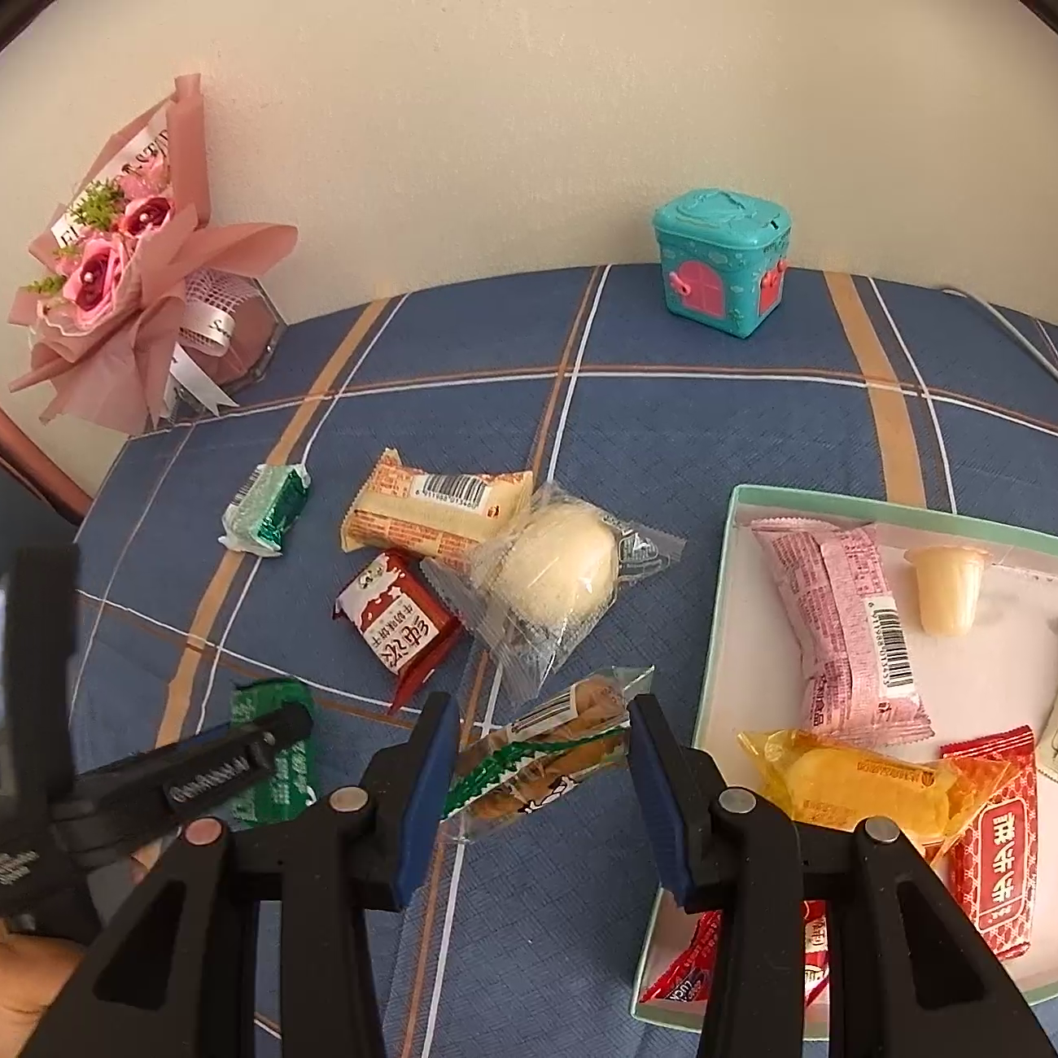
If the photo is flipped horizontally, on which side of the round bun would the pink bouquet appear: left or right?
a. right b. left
a
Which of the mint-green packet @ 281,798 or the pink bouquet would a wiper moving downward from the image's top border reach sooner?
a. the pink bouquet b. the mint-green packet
a
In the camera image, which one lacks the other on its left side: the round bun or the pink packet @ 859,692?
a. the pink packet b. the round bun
b
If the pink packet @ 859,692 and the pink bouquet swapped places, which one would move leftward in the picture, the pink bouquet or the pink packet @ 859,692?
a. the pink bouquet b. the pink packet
b
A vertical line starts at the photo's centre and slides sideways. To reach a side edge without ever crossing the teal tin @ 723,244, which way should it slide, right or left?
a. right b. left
b
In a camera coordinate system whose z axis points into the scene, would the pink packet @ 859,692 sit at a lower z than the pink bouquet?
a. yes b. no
a
